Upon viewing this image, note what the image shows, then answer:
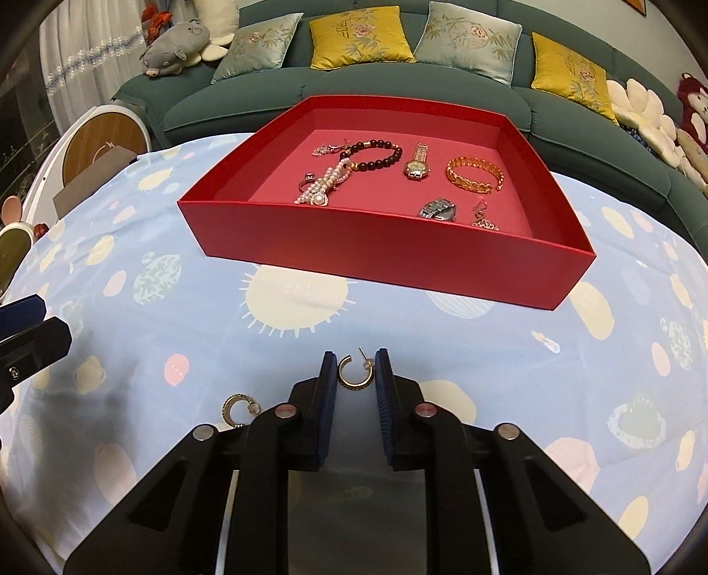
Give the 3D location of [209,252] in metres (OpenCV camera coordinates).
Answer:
(-0.101, -0.024, 0.172)

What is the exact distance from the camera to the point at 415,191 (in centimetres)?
21.3

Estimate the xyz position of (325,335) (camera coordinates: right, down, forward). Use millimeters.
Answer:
(-14, 24, 137)

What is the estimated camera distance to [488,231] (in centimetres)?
10.7

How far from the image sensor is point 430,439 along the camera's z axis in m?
0.068

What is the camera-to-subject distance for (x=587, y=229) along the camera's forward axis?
0.180 metres

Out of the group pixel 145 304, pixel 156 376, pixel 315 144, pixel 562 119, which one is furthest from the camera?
pixel 562 119

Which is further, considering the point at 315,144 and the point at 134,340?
the point at 315,144

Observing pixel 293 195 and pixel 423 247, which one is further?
pixel 293 195

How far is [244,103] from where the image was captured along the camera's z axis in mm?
728

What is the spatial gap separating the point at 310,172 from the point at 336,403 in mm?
203

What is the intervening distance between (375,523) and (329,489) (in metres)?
0.025

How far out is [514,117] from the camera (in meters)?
0.569

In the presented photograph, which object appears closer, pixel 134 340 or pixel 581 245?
pixel 581 245

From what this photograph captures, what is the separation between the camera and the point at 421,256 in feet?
0.426

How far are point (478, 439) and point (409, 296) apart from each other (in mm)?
91

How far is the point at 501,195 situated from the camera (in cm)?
20.9

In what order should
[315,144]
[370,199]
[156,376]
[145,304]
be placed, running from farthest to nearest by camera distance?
[315,144]
[370,199]
[145,304]
[156,376]

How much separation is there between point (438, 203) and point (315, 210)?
107mm

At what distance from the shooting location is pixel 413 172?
221 millimetres

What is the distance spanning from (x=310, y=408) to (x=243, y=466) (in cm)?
3.3

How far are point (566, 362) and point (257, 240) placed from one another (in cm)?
19.1

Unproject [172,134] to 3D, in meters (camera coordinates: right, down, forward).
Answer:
(-0.779, -0.658, 0.847)
